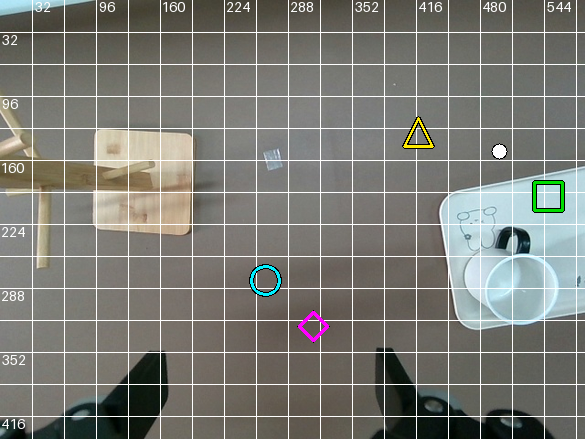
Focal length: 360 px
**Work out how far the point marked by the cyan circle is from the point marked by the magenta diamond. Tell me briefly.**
~106 mm

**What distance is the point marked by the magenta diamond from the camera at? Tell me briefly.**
Roughly 570 mm.

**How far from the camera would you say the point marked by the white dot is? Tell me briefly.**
Somewhere near 533 mm.

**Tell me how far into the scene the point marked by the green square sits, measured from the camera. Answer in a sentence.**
The camera is 533 mm from the point marked by the green square.

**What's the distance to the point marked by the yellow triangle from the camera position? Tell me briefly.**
Maybe 538 mm.

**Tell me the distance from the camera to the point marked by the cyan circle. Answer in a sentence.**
That's 569 mm.

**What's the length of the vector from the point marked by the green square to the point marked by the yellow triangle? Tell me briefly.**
Approximately 221 mm.

